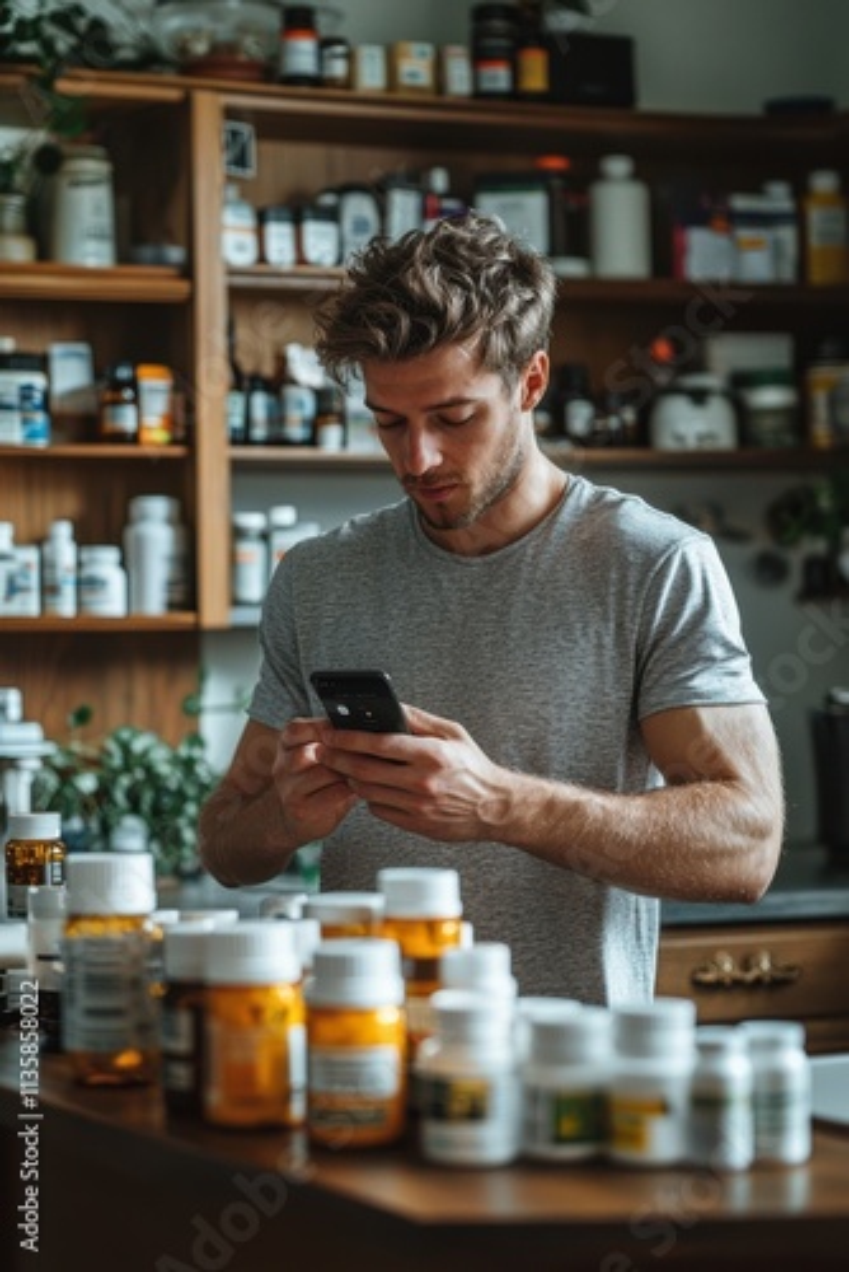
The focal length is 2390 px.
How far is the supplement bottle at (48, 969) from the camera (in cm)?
219.7
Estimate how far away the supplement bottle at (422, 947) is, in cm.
183.2
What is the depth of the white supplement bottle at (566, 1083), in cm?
159.2
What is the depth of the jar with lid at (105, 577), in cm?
428.9
